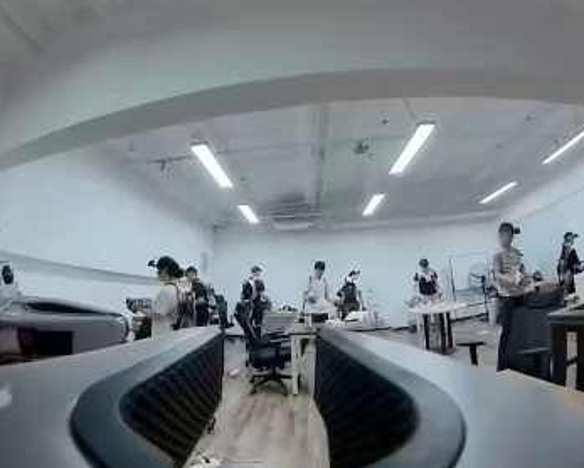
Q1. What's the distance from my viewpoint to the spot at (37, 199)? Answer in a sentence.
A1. The distance between the lens and the spot at (37, 199) is 2.02 m.

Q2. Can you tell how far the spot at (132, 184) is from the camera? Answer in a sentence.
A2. The z-distance from the camera to the spot at (132, 184) is 3.73 m.

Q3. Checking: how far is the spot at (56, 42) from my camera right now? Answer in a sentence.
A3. The camera sees the spot at (56, 42) at a depth of 1.33 m.

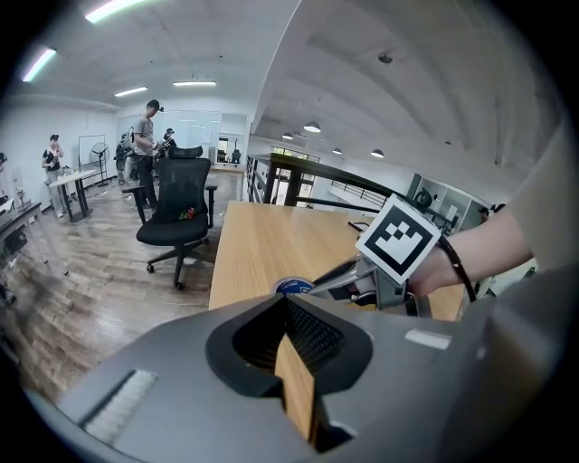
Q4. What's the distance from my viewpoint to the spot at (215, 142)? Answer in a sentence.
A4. The distance between the lens and the spot at (215, 142) is 4.09 m.

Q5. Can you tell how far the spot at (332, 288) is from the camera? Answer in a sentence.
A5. The z-distance from the camera to the spot at (332, 288) is 0.19 m.

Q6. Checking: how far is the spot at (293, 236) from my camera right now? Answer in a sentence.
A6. The camera sees the spot at (293, 236) at a depth of 0.48 m.

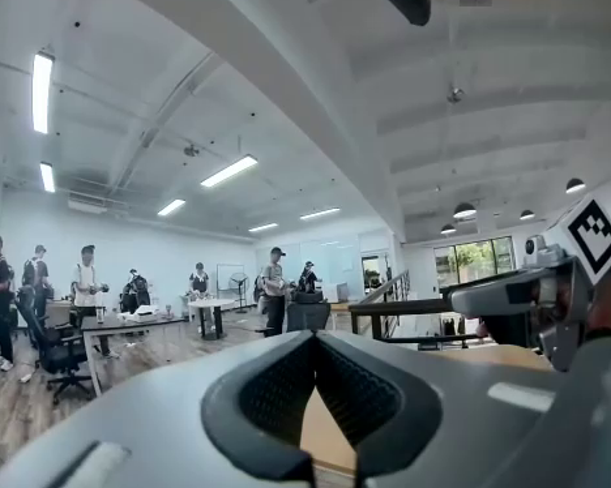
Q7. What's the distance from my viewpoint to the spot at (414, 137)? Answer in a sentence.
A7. The distance between the lens and the spot at (414, 137) is 3.46 m.

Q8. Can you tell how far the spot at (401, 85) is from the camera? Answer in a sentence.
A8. The z-distance from the camera to the spot at (401, 85) is 2.28 m.

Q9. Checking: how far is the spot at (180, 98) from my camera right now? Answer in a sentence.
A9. The camera sees the spot at (180, 98) at a depth of 1.99 m.

